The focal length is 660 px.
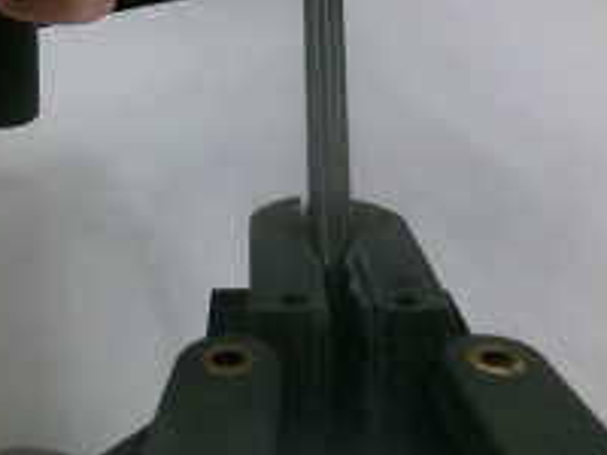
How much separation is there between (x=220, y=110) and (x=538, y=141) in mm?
157

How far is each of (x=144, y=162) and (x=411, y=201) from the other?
129 millimetres

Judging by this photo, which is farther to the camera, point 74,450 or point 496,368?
point 74,450

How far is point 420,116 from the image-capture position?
1.055 ft

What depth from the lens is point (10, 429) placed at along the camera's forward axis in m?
0.200

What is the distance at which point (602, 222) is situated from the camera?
0.252 m

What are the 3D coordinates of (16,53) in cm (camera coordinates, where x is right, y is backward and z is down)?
(-10.1, -22.4, -6.1)

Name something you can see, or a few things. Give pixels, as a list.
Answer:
- pen (326, 80)

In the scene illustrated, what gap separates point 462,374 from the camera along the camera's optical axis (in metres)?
0.068

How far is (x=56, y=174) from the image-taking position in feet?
1.017

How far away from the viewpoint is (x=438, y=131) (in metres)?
0.311

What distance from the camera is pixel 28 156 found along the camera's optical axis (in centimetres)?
32.5

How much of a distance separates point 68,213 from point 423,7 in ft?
0.875

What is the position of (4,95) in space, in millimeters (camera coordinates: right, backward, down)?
(-108, -231, -48)

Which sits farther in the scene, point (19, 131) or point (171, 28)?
point (171, 28)

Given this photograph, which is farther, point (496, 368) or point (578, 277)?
point (578, 277)

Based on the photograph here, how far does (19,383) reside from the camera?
0.701 feet

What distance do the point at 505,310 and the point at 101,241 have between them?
15.8 centimetres
